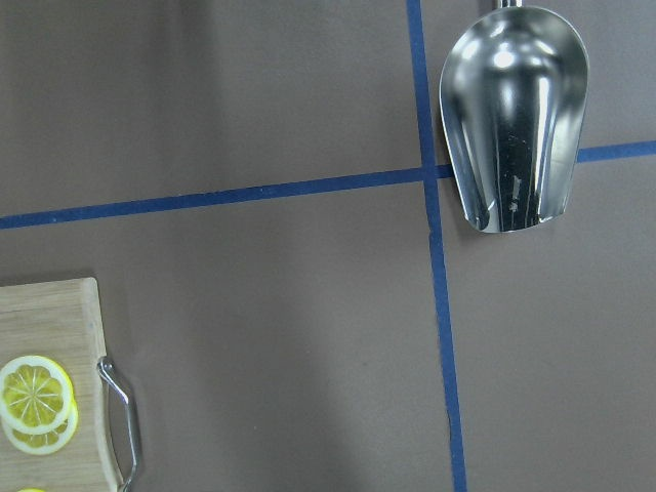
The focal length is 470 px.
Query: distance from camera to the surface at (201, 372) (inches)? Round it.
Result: That's 14 inches.
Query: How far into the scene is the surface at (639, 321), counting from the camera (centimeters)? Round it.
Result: About 35 centimeters from the camera.
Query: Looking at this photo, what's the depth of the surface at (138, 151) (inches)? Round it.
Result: Roughly 14 inches from the viewpoint.
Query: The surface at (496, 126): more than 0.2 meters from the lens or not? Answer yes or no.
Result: Yes.
